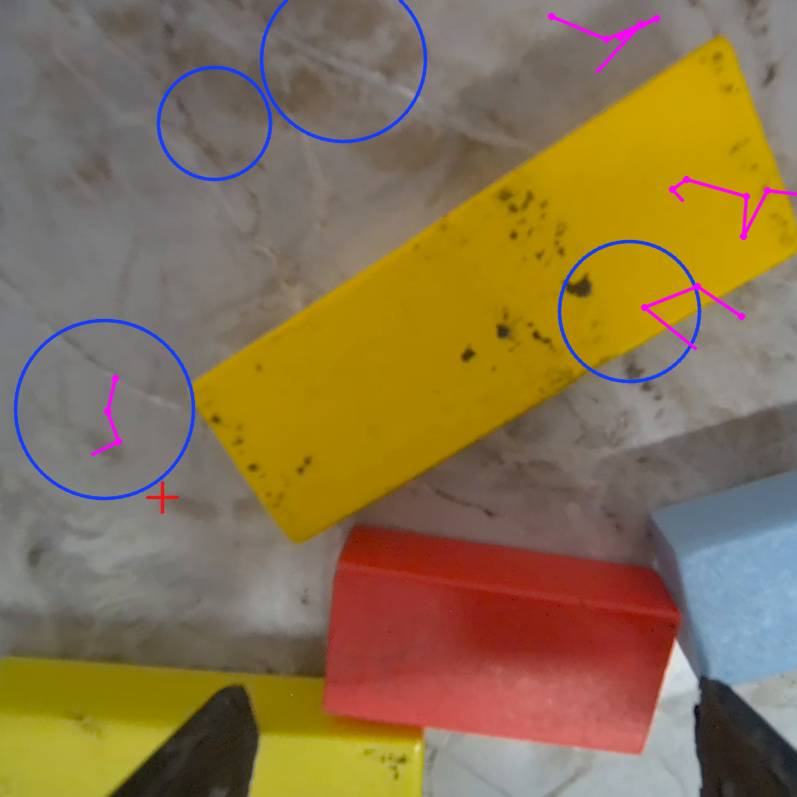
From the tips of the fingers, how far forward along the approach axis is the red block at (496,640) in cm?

0.5 centimeters

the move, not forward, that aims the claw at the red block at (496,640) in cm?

0.4 centimeters to the right and 1.1 centimeters up

